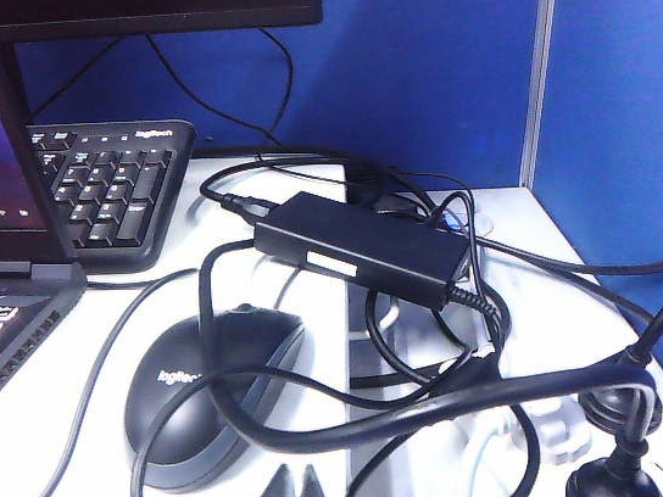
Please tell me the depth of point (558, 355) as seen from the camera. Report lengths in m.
Maybe 0.369m.

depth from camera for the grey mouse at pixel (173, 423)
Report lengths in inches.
8.3in.

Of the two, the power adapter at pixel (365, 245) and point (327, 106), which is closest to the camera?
The power adapter at pixel (365, 245), I think.

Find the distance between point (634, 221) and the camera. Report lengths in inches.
Maybe 14.9in.

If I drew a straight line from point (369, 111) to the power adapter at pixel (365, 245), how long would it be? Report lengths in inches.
It comes to 10.7in.

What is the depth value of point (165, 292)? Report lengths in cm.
34.0cm.

